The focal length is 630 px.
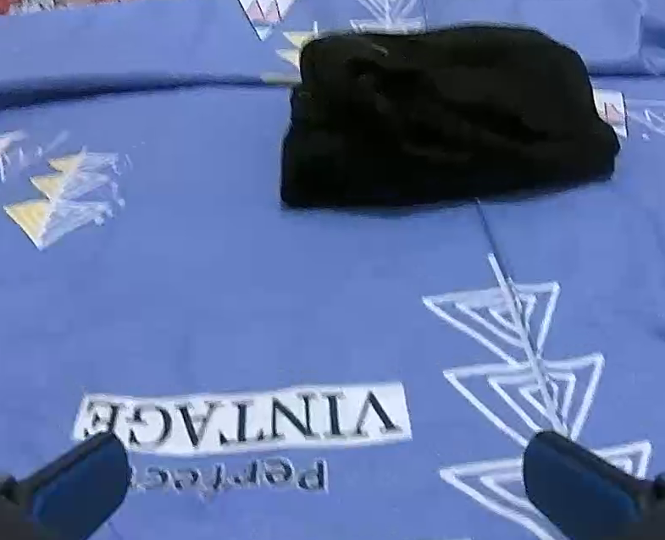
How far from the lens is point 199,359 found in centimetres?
33.0

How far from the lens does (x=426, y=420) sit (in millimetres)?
288

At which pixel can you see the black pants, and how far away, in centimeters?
(446, 128), 40.8 centimeters

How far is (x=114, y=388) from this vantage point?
0.314 m

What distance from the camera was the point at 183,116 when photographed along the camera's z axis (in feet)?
1.874

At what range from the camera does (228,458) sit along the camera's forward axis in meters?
0.279

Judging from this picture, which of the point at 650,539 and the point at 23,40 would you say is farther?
the point at 23,40

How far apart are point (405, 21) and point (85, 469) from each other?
623 mm

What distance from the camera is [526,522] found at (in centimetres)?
23.7

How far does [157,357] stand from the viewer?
33.2 centimetres

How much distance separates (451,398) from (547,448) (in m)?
0.176

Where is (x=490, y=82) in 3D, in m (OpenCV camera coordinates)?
(0.116, -0.138, 0.440)

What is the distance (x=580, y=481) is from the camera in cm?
10.7

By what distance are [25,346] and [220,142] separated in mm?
254

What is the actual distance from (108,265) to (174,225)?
0.057 metres

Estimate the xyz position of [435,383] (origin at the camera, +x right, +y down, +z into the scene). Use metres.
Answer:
(0.050, 0.056, 0.305)

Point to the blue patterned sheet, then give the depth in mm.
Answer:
(232, 302), 364 mm

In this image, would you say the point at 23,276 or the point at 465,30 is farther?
the point at 465,30
